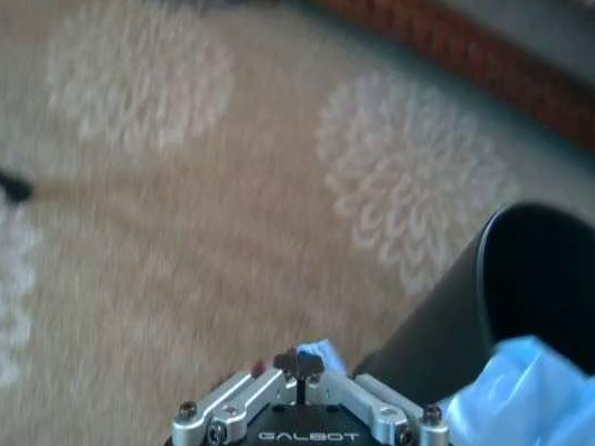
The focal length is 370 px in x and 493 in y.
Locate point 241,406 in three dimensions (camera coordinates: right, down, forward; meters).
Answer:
(-0.021, 0.050, 0.130)

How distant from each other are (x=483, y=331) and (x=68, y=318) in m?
0.430

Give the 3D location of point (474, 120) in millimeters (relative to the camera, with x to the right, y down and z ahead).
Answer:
(410, -178, 870)

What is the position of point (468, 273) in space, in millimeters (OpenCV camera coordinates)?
(133, 30, 290)

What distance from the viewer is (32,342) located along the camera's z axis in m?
0.388

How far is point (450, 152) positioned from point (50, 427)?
2.522ft

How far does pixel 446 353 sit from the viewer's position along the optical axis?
0.966 ft

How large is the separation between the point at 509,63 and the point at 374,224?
37.3cm

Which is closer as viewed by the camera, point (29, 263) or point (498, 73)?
point (29, 263)

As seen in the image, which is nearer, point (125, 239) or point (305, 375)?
point (305, 375)

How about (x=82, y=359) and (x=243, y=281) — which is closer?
(x=82, y=359)

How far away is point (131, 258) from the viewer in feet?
1.552

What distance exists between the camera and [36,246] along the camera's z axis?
440mm

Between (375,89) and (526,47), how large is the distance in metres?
0.282

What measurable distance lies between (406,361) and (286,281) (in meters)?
0.220

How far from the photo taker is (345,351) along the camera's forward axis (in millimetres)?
504

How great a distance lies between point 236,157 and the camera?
0.615 meters

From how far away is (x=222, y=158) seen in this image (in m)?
0.604

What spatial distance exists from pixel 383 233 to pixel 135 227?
1.289ft

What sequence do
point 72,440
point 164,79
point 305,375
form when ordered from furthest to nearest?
point 164,79, point 72,440, point 305,375

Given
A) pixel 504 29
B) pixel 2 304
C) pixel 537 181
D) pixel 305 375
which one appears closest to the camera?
pixel 305 375

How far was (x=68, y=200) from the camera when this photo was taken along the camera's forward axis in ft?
1.590

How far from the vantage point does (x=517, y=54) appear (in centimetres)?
72.4
